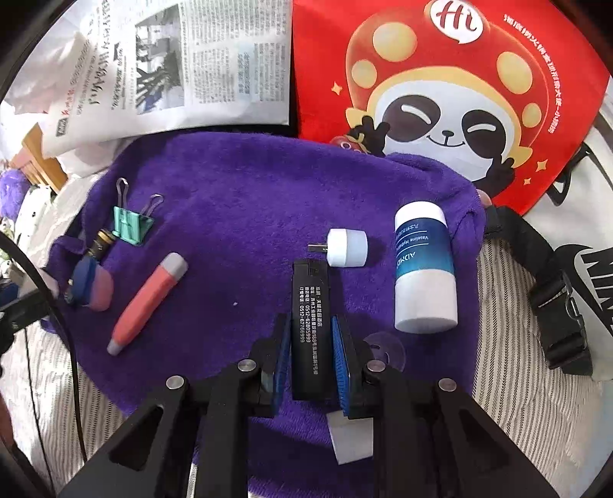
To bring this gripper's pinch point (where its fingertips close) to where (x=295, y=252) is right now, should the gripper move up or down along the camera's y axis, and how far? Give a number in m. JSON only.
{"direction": "up", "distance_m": 0.042}

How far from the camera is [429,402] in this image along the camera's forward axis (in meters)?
0.062

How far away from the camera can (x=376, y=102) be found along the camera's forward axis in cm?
12.8

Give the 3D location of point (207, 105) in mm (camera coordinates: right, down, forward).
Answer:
(-86, -128, 151)

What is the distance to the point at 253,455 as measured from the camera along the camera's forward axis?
3.70 inches

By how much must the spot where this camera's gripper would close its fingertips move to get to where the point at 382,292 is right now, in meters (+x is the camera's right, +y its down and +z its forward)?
(0.042, -0.017, 0.010)

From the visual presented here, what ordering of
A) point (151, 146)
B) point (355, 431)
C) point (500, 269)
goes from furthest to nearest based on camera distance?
point (151, 146)
point (500, 269)
point (355, 431)

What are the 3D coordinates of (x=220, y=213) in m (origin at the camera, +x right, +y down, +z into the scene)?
(-0.070, -0.036, 0.170)

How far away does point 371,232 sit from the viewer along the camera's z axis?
16.0cm

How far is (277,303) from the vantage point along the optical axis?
138mm

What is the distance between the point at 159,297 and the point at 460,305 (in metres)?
0.182

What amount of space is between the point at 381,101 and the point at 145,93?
20.6 centimetres

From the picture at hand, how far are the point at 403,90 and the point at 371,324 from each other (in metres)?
0.149

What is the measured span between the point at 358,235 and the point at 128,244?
185mm

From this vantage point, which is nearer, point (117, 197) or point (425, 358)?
point (425, 358)

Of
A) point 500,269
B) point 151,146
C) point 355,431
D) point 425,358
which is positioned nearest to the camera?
point 355,431

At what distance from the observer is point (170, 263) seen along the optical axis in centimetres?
13.7

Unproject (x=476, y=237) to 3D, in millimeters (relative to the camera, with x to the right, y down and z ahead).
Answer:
(112, -15, 132)

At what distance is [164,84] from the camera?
133mm

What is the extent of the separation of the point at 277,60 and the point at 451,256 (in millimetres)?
172

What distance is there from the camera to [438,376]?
0.102 m

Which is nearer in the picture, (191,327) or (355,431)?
(355,431)

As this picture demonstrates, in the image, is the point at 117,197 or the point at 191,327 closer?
the point at 191,327

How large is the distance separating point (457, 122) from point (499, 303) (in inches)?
5.43

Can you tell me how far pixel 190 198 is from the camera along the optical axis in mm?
178

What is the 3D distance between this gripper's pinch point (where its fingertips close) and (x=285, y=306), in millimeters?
20

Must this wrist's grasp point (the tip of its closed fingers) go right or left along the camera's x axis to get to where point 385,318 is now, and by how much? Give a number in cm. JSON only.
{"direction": "right", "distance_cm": 4.3}
